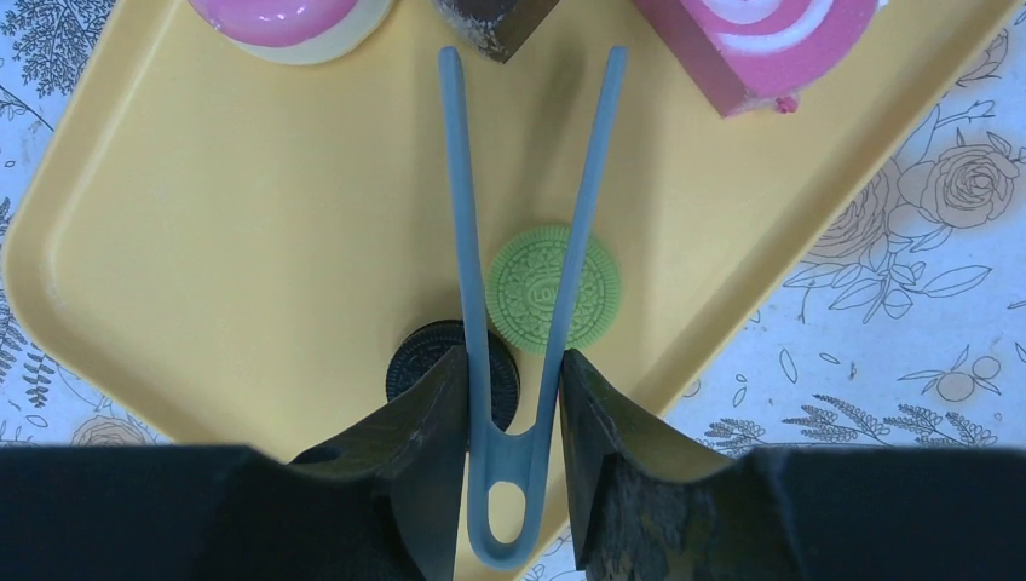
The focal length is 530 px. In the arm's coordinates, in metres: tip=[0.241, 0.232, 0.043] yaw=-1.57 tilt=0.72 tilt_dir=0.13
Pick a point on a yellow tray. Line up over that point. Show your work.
Yellow tray: pixel (229, 257)
Going straight down, the gripper lands at: (525, 337)
Offset right in the image ≈ -0.109 m
Offset up in the image ≈ 0.026 m
Image right, in the arm's axes = (cos(yaw), sin(yaw)) = (cos(-1.57), sin(-1.57)) = (0.001, -1.000)
Image up, in the arm's axes = (-sin(yaw), cos(yaw)) = (1.000, 0.001)
Move = offset right × image right + offset up × image up = -0.109 × (0.001, -1.000) + 0.026 × (1.000, 0.001) = (0.026, 0.109) m
New position = tip + move = (0.241, 0.232) + (0.026, 0.109) = (0.267, 0.341) m
Distance to move = √(0.026² + 0.109²) = 0.112 m
Lined up already (within 0.02 m)? 0.112 ≥ 0.02, so no
